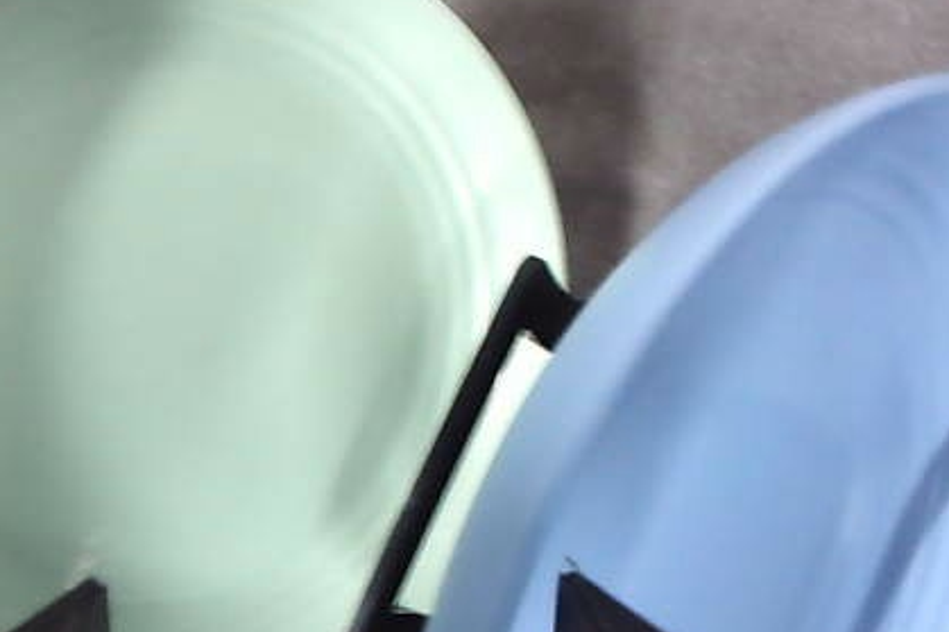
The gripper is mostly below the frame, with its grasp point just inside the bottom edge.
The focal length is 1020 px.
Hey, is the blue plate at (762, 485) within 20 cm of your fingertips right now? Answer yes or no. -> Yes
